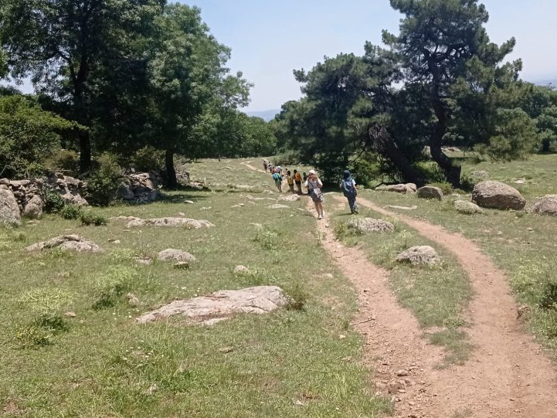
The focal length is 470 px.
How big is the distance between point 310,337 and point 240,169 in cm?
6082

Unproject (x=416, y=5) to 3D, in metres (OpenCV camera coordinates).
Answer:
(12.30, -18.06, 40.91)

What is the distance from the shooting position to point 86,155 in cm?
3093

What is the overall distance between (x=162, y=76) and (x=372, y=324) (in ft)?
80.9

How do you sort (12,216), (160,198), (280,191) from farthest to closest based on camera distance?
(280,191)
(160,198)
(12,216)

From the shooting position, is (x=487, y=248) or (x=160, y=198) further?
(x=160, y=198)

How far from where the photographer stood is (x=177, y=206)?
28.2 meters

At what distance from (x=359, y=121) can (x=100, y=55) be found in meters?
21.4

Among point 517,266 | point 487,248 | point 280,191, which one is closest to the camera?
point 517,266

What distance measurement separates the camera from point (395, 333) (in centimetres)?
1054

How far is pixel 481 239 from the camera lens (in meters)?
18.7

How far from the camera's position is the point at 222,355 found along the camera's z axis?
8.77 m

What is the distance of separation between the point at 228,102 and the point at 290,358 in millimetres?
34950

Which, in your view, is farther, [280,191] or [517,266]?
[280,191]

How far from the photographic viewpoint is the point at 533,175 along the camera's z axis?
51489mm

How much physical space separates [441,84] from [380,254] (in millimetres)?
30935

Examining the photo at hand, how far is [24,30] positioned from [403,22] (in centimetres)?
3012

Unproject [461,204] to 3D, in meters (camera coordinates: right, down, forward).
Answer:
(10.42, -0.27, 26.33)

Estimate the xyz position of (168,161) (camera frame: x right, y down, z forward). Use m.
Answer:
(-9.26, -3.98, 39.59)

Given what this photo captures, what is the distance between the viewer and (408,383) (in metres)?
8.54

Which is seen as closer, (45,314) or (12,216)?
(45,314)

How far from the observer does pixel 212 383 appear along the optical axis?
7784mm

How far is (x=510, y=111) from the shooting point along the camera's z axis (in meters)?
39.3
